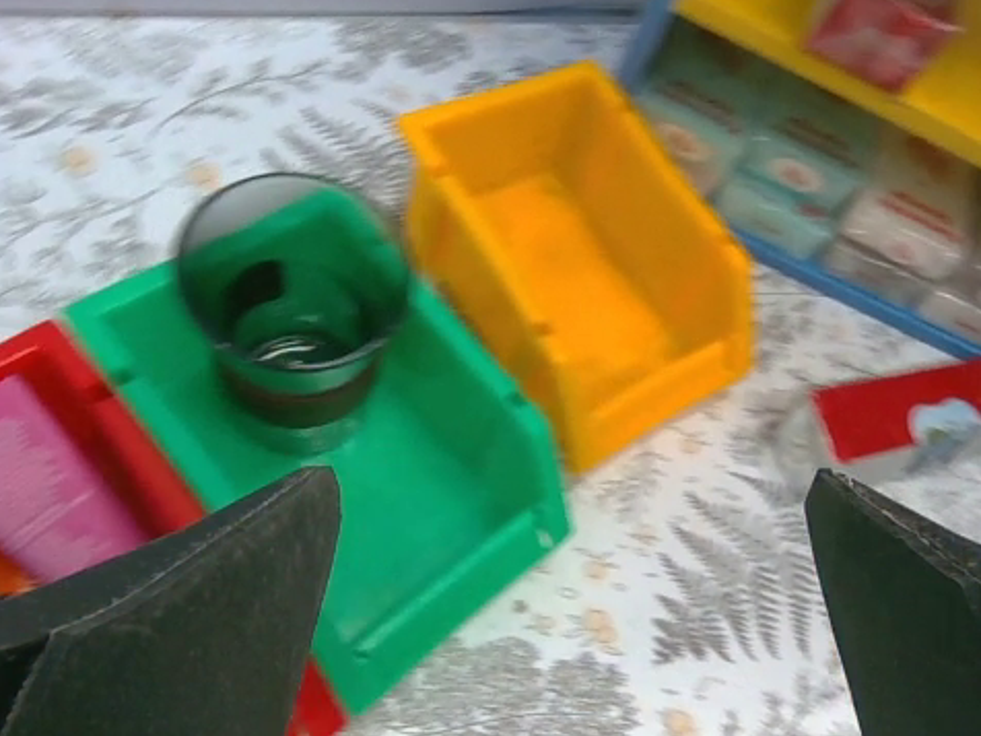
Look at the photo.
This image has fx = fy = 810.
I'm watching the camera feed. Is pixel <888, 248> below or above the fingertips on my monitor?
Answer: Above.
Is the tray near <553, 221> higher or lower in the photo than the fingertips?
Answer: Higher.
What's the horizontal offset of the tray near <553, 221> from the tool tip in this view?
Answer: 0.017 meters left.
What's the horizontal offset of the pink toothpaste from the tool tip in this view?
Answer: 0.194 meters left.
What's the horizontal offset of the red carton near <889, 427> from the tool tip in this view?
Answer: 0.161 meters right.
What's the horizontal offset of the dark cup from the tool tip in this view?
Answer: 0.122 meters left.
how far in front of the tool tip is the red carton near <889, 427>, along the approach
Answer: 0.175 meters.
